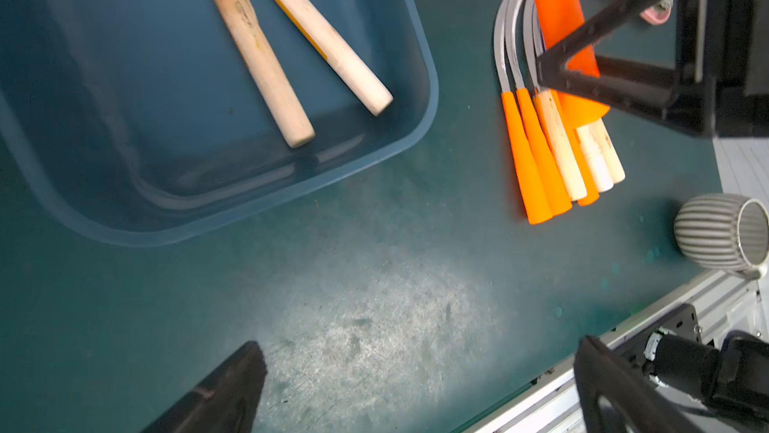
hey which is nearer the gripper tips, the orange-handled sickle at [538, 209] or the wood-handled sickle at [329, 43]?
the wood-handled sickle

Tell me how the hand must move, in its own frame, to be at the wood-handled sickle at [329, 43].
7.0 cm left; 8.3 cm up; 22.1 cm forward

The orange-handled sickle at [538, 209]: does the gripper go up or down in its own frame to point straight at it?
down

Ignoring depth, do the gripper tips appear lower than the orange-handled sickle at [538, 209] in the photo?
yes

